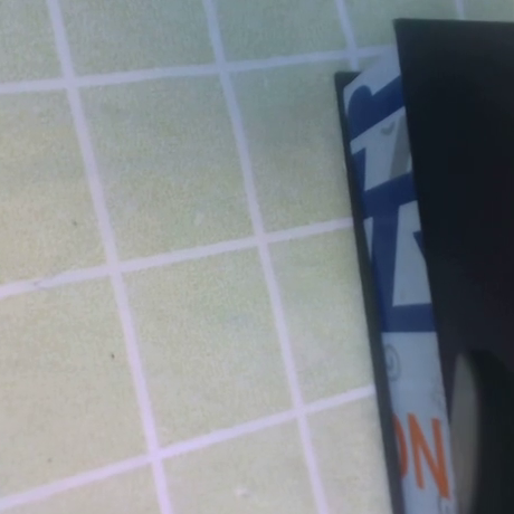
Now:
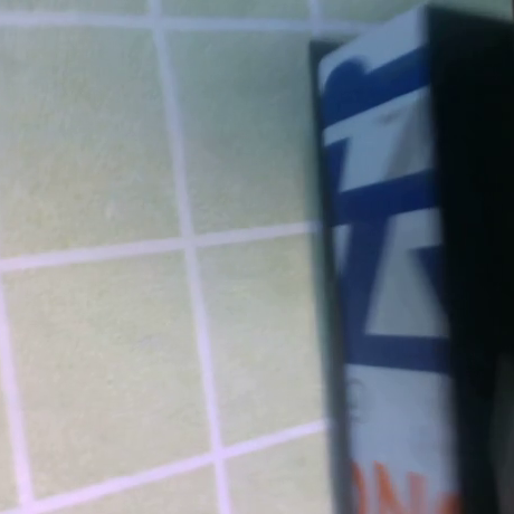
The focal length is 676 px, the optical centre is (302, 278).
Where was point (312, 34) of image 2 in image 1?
[349, 61]
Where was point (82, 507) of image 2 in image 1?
[195, 454]
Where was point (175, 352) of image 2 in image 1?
[258, 328]
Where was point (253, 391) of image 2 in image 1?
[323, 358]
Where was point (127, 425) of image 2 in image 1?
[225, 388]
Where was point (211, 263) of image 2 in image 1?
[280, 255]
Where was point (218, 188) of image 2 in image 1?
[281, 194]
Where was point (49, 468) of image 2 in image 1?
[168, 423]
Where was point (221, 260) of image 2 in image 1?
[288, 252]
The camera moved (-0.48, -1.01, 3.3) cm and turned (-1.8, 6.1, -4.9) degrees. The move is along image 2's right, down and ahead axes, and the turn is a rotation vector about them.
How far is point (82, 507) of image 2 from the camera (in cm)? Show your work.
In image 1: (195, 454)
Lens distortion: small
With the camera's turn undone = (195, 454) rotated by (1.8, -6.1, 4.9) degrees = (107, 422)
Parallax in y = 422 - 507 = -85 px
Pixels from centre = 422 - 278 = 144 px
Depth = (focal length * move down - pixels from centre * move ahead) / parallax = (676 * (-1.01) - 144 * 3.3) / (-85) = (-682.76 - 475.2) / (-85) = -1157.96 / (-85) = 13.6 cm
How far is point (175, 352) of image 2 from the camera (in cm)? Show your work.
In image 1: (258, 328)
Lens distortion: small
With the camera's turn undone = (258, 328) rotated by (1.8, -6.1, 4.9) degrees = (182, 300)
Parallax in y = 300 - 352 = -52 px
Pixels from centre = 300 - 278 = 22 px
Depth = (focal length * move down - pixels from centre * move ahead) / parallax = (676 * (-1.01) - 22 * 3.3) / (-52) = (-682.76 - 72.6) / (-52) = -755.36 / (-52) = 14.5 cm
